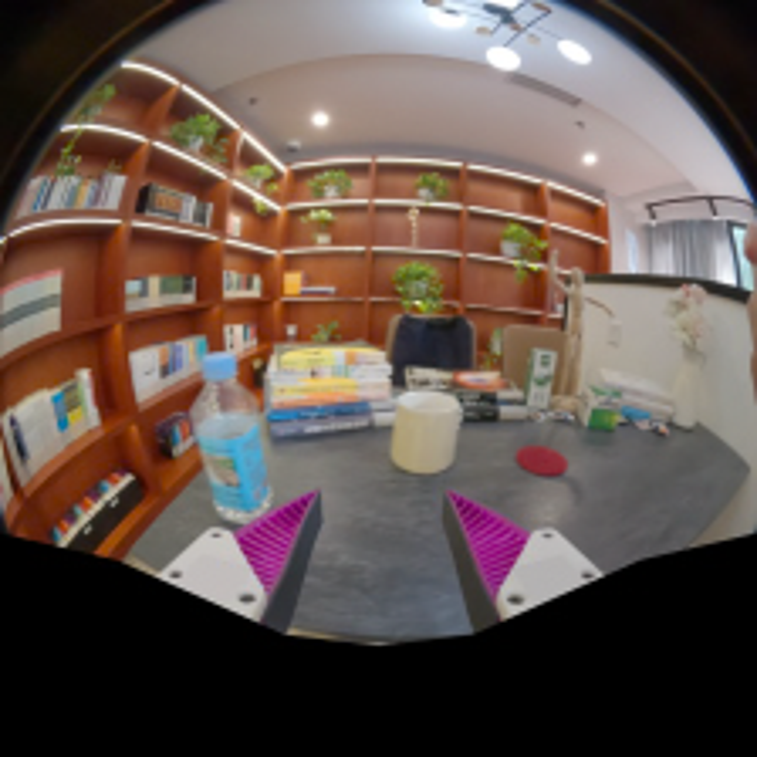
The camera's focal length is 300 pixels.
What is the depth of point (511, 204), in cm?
219.7
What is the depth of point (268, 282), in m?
2.515
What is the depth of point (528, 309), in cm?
239.2
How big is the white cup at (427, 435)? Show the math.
Actual size ≈ 10.7 cm
Edges: (427, 393), (427, 471)
Size in the image = 471 − 393 = 78 px
